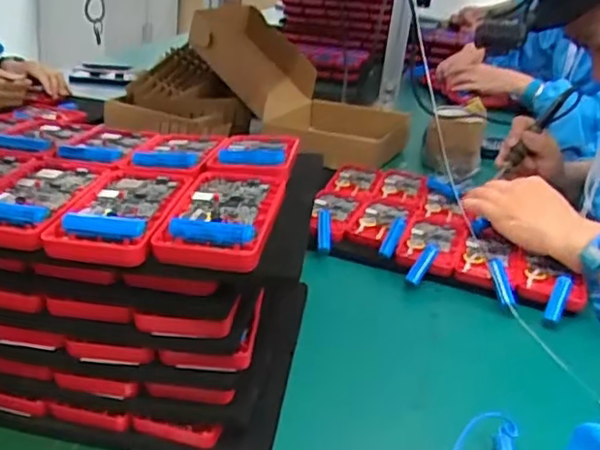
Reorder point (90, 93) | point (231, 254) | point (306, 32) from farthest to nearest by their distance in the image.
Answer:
point (306, 32)
point (90, 93)
point (231, 254)

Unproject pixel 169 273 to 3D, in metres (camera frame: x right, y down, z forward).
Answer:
(-0.077, 0.028, 0.368)

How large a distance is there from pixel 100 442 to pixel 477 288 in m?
0.44

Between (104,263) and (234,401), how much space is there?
133mm

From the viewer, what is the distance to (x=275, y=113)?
1115 millimetres

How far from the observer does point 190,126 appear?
3.449 ft

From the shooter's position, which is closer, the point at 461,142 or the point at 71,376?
the point at 71,376

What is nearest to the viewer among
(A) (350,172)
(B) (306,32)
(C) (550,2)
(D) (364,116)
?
(C) (550,2)

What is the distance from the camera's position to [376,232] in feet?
2.55

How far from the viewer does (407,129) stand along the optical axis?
3.627 ft

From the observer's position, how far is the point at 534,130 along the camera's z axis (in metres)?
0.88

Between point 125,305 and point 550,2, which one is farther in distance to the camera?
point 550,2

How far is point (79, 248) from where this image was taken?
0.35m

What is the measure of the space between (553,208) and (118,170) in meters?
0.49

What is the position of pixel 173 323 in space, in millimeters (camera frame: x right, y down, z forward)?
(-79, 61, 390)

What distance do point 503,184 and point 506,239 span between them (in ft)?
0.21

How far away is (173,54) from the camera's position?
1.20 meters

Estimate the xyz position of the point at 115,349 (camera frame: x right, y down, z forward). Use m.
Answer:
(-0.121, 0.082, 0.408)

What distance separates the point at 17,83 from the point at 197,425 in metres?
0.92

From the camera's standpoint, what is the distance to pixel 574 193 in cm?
96.0

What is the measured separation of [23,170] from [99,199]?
85mm

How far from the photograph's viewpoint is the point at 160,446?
0.43 metres

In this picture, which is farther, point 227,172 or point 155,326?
point 227,172
